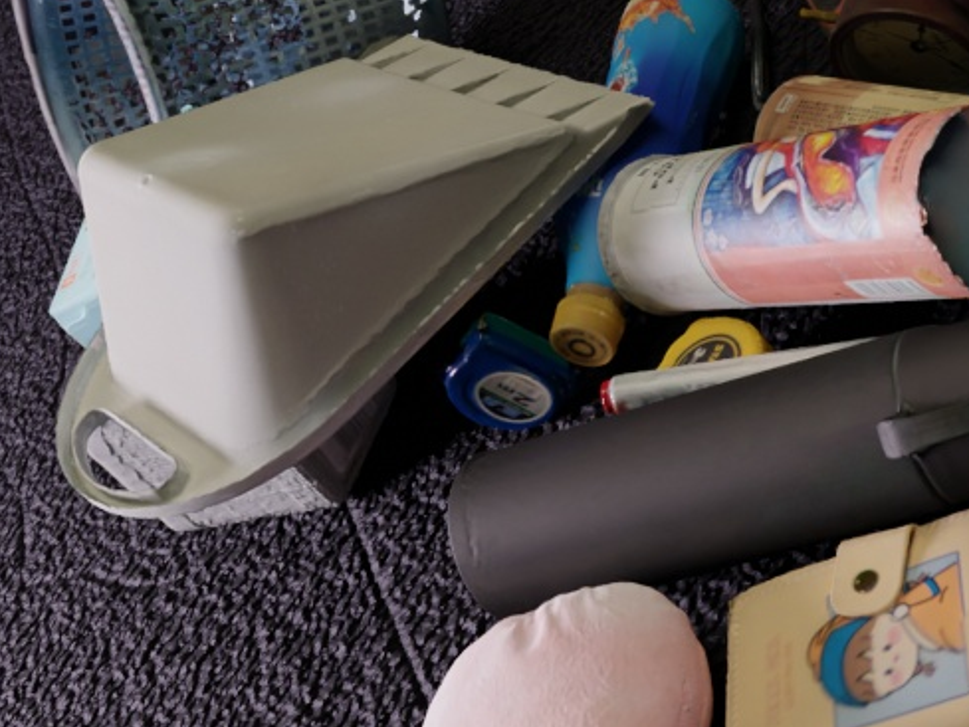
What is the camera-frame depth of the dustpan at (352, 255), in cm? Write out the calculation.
Edge pixels: (446, 44), (85, 499)
Actual size across the view ≈ 27.3 cm
Size in the image = √((446 - 85)² + (499 - 44)²) = 581 px
Focal length ≈ 1820 px
Depth = focal length × actual size / size in the image = 1820 × 27.3 / 581 = 85.5 cm
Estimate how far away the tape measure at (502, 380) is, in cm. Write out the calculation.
Edge pixels: (462, 340), (571, 401)
Actual size across the view ≈ 5.6 cm
Size in the image = √((571 - 462)² + (401 - 340)²) = 125 px
Depth = focal length × actual size / size in the image = 1820 × 5.6 / 125 = 81.5 cm
